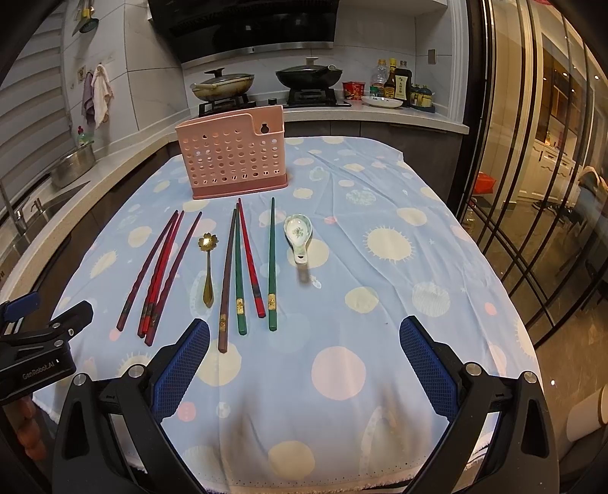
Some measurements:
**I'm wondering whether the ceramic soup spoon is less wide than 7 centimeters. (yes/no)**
Yes.

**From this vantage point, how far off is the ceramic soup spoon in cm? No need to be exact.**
31 centimeters.

